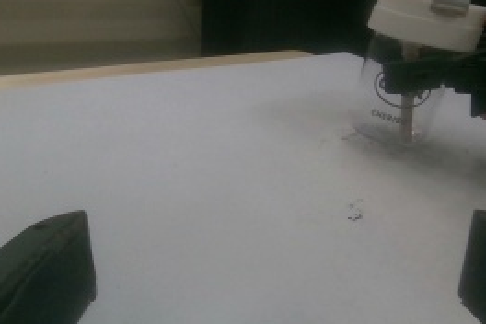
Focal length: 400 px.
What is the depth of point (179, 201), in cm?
25.2
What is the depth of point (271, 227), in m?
0.24
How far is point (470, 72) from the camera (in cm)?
27.7
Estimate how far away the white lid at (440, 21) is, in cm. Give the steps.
Actual size ≈ 7.5 cm
Endpoints: (375, 8), (481, 29)
Apparent size = √((481 - 375)² + (29 - 8)²) = 108 px
Depth = focal length · actual size / apparent size = 400 · 7.5 / 108 = 27.8 cm
